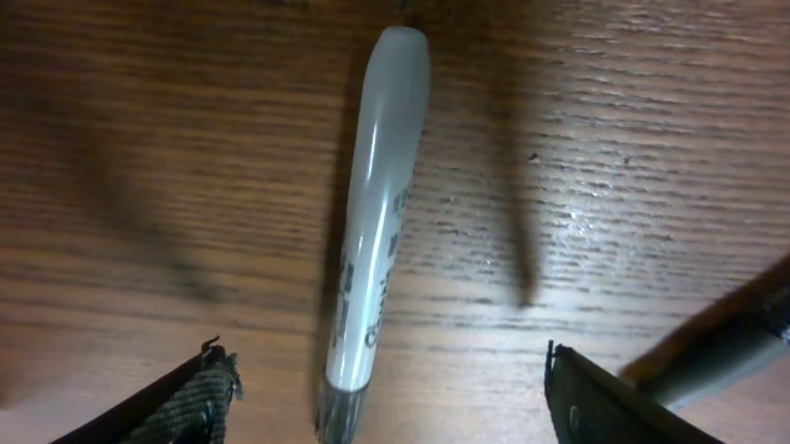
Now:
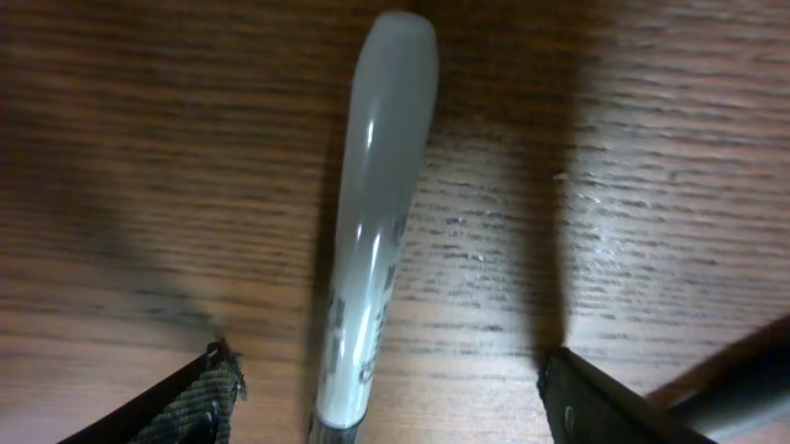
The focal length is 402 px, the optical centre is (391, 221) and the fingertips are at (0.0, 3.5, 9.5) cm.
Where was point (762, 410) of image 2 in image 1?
[721, 375]
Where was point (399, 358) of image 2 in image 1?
[399, 330]
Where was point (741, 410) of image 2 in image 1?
[704, 376]
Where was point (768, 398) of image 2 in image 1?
[726, 369]
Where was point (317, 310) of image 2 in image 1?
[328, 283]
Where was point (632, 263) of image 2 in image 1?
[600, 239]
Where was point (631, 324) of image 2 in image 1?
[604, 297]
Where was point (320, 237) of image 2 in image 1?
[332, 215]
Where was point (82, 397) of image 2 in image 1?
[114, 371]
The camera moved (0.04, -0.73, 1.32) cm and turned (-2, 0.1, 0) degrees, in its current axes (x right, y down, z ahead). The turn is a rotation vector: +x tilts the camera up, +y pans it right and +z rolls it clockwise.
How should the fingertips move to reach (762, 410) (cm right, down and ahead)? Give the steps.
Match in image 1: (721, 375)
Lens distortion: small
With the camera's turn undone = (721, 375) rotated by (2, -0.1, 0) degrees = (716, 359)
Shift in y = 359 - 410 = -51 px
Pixels from centre = 359 - 221 = 138 px
Depth = (focal length * move down - pixels from centre * move ahead) / shift = (402 * (-0.73) - 138 * 1.32) / (-51) = (-293.46 - 182.16) / (-51) = -475.62 / (-51) = 9.3 cm
Right of the camera = (x - centre x) * depth / focal length = (762 - 391) * 9.3 / 402 = 8.6 cm
Down from the camera = (y - centre y) * depth / focal length = (410 - 221) * 9.3 / 402 = 4.4 cm
Offset = (right, down, depth) - fingertips = (8.6, 4.4, 9.3) - (0.0, 3.5, 9.5) = (8.6, 0.9, -0.2) cm
Is that point where the fingertips would close? no
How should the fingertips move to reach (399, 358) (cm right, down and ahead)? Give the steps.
Match in image 1: (399, 330)
Lens distortion: small
With the camera's turn undone = (399, 330) rotated by (2, -0.1, 0) degrees = (398, 315)
Shift in y = 315 - 358 = -43 px
Pixels from centre = 315 - 221 = 94 px
Depth = (focal length * move down - pixels from centre * move ahead) / shift = (402 * (-0.73) - 94 * 1.32) / (-43) = (-293.46 - 124.08) / (-43) = -417.54 / (-43) = 9.7 cm
Right of the camera = (x - centre x) * depth / focal length = (399 - 391) * 9.7 / 402 = 0.2 cm
Down from the camera = (y - centre y) * depth / focal length = (358 - 221) * 9.7 / 402 = 3.3 cm
Offset = (right, down, depth) - fingertips = (0.2, 3.3, 9.7) - (0.0, 3.5, 9.5) = (0.2, -0.2, 0.2) cm
Is that point where the fingertips would close? yes
